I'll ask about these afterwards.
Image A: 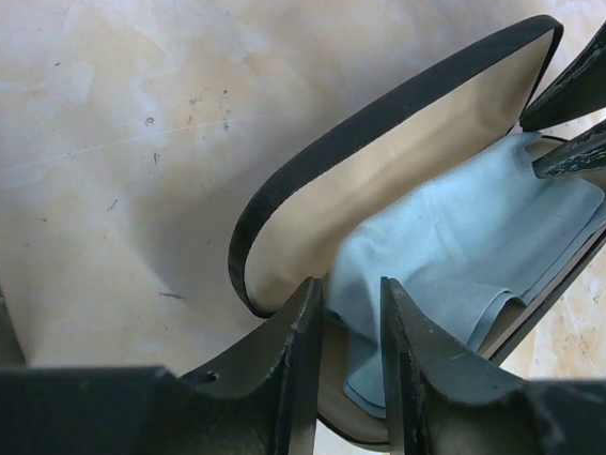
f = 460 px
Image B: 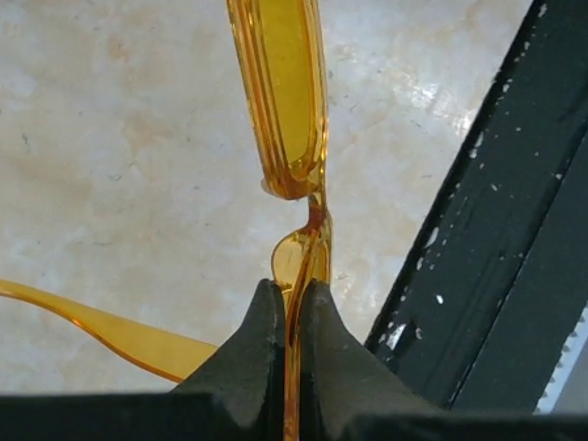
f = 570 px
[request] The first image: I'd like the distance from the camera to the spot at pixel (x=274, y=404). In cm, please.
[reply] 6.8 centimeters
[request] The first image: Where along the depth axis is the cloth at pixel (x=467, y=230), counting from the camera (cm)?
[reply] 17.5 centimeters
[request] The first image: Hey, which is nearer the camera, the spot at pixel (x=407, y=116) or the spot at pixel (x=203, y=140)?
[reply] the spot at pixel (x=407, y=116)
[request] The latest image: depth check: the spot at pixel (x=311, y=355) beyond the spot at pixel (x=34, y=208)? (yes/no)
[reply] no
